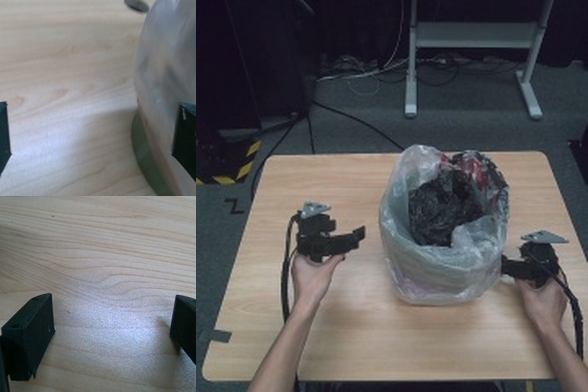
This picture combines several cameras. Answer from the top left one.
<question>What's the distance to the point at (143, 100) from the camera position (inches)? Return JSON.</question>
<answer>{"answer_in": 7.2}</answer>
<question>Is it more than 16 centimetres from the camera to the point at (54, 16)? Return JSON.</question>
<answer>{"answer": true}</answer>
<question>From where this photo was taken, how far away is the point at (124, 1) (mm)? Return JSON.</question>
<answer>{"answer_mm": 431}</answer>
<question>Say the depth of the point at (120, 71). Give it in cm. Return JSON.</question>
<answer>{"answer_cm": 31.7}</answer>
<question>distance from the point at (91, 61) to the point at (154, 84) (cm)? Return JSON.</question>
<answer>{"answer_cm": 15.0}</answer>
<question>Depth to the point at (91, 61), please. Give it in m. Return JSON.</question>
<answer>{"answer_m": 0.308}</answer>
